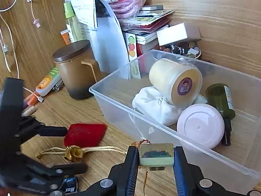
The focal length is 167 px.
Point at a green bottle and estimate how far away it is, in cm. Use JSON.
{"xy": [222, 100], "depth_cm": 23.4}
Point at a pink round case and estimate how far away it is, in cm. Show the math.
Pixel: (200, 124)
Edges: (181, 112), (223, 135)
Apparent size = √((223 − 181)² + (135 − 112)²) = 48 px
Real size ≈ 6.1 cm
Depth = focal length × real size ÷ apparent size = 167 × 6.1 ÷ 48 = 21.2 cm
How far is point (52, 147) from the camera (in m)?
0.262
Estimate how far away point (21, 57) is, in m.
0.331
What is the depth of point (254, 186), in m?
0.124
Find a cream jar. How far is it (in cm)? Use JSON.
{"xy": [174, 80], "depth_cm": 22.7}
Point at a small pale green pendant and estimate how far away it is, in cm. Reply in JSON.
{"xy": [156, 153], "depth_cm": 11.6}
